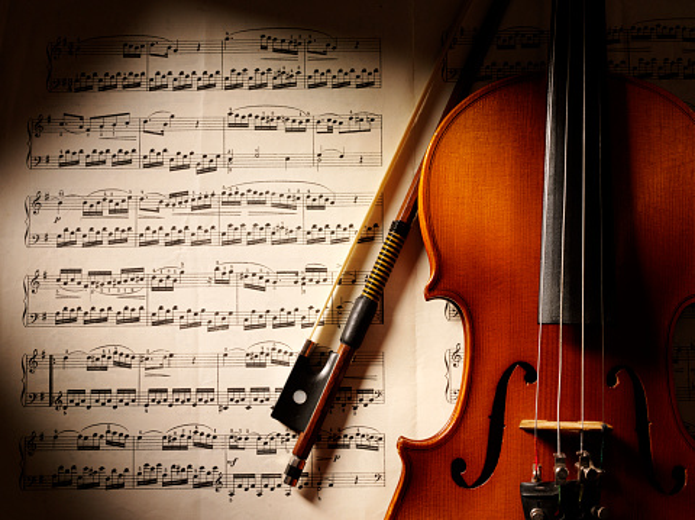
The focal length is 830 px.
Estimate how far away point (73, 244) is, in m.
0.55
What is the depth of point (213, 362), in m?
0.55
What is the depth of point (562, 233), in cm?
44.6
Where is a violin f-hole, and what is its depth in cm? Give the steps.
Position in the image: (645, 432)
Opposite edges: (618, 367), (672, 494)
Span in pixels = √((672 - 618)² + (494 - 367)²) = 138 px
Physical span ≈ 7.4 cm
Distance from the camera = focal length · physical span / span in pixels = 830 · 7.4 / 138 = 44.5 cm
